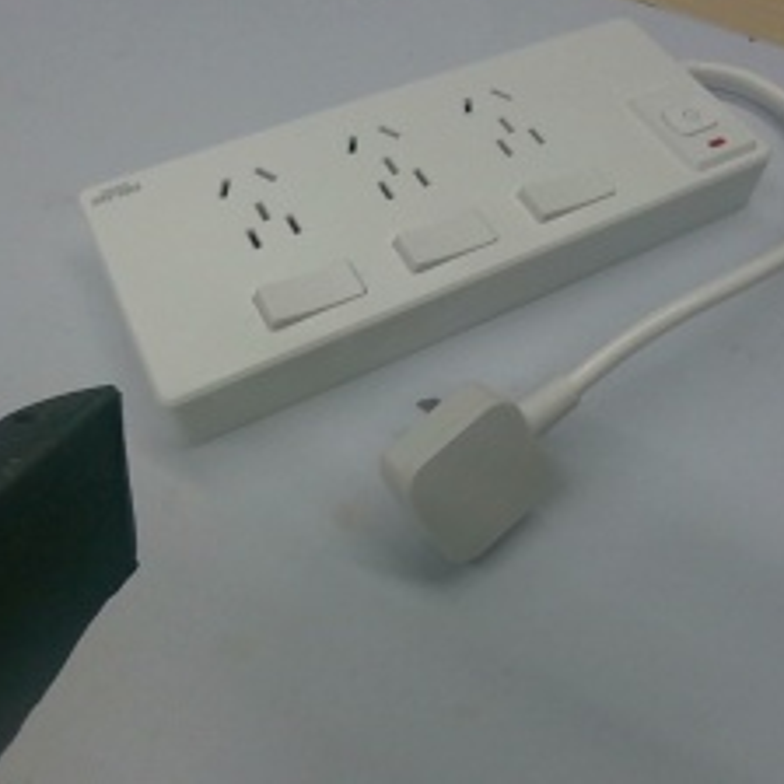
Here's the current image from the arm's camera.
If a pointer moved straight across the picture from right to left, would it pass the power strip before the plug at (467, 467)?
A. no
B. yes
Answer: A.
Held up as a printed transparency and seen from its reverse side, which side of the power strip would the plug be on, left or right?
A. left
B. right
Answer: A.
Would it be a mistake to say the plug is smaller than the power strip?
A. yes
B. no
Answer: B.
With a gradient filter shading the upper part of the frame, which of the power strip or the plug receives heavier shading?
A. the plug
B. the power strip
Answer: B.
